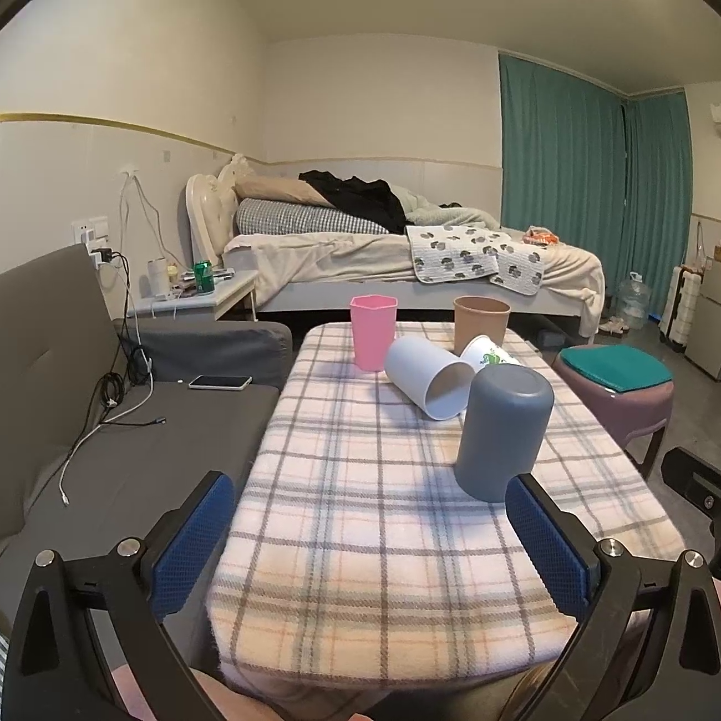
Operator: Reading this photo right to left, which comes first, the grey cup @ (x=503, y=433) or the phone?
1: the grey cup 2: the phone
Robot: 1
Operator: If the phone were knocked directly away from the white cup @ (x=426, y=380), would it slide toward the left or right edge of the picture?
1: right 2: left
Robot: 2
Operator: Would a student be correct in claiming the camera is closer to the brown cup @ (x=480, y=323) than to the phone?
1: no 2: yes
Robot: 2
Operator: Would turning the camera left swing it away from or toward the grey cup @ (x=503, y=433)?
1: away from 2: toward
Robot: 1
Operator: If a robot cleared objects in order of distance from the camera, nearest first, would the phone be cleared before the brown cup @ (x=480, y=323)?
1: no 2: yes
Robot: 1
